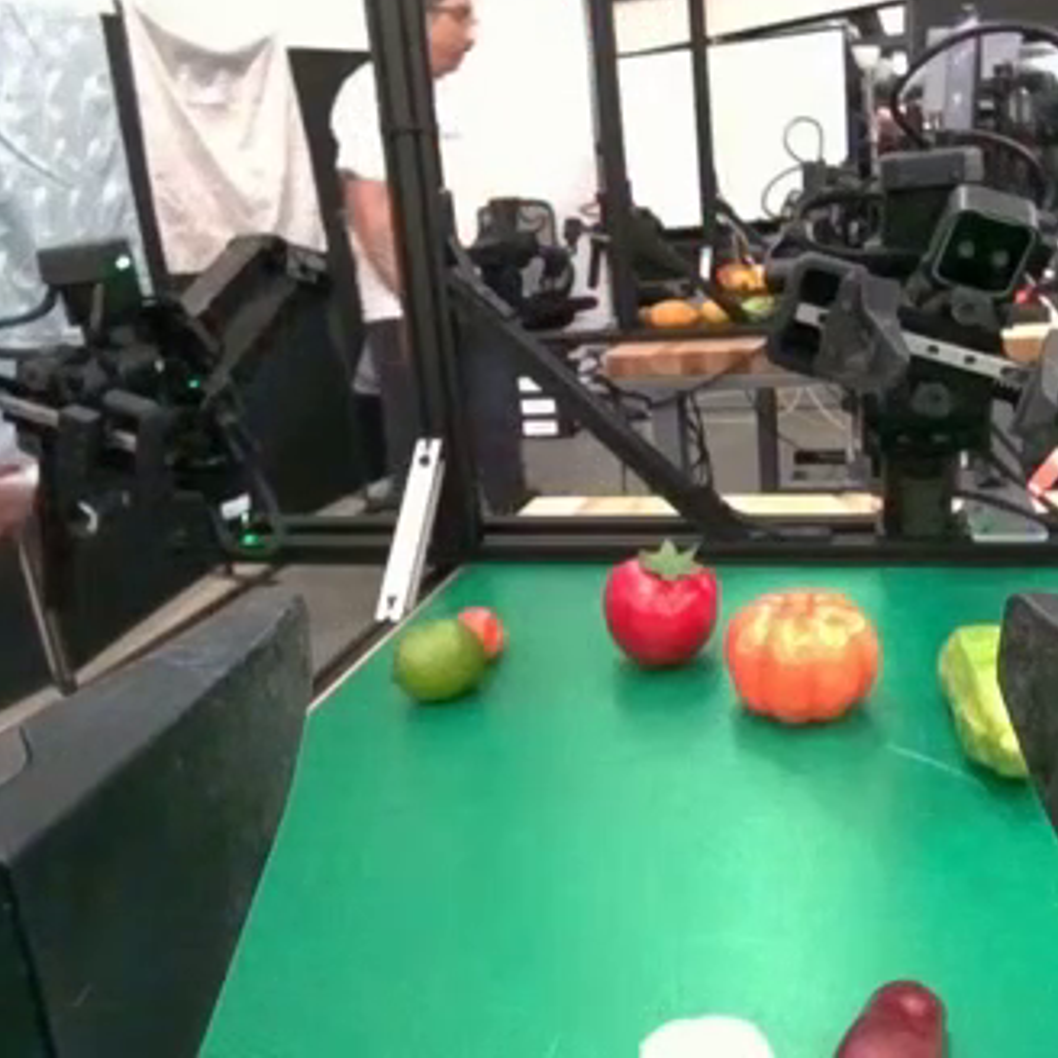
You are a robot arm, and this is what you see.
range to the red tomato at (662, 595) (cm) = 61.4
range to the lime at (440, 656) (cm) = 62.1
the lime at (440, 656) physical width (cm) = 5.4
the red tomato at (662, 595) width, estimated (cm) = 6.6
